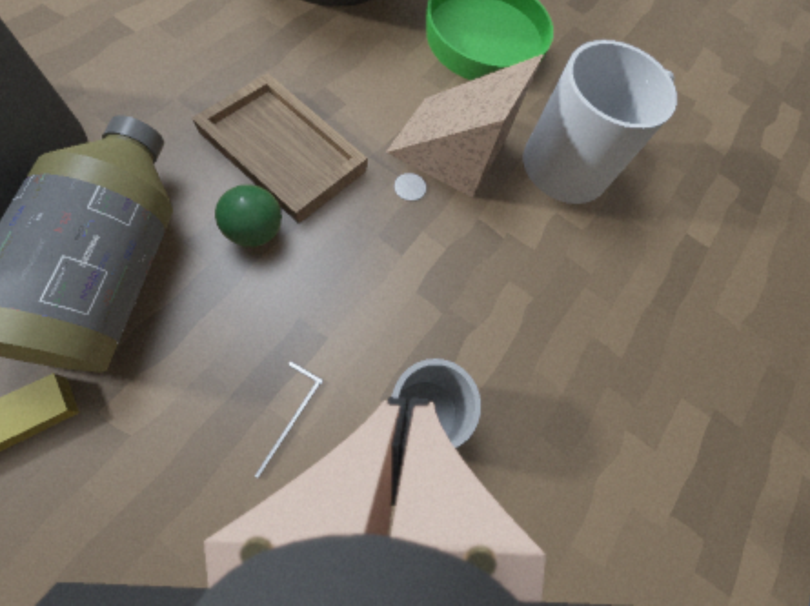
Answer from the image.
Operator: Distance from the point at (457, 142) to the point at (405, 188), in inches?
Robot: 2
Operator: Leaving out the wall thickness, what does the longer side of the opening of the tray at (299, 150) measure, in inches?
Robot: 4
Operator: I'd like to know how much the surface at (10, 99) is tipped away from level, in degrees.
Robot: 88
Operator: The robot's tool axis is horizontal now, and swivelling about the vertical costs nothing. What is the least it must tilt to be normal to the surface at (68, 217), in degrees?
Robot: 72
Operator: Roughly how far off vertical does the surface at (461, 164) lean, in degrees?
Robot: 0
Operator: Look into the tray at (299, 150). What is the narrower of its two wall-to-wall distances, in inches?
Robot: 2
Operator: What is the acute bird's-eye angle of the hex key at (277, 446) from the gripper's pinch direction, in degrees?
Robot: 64
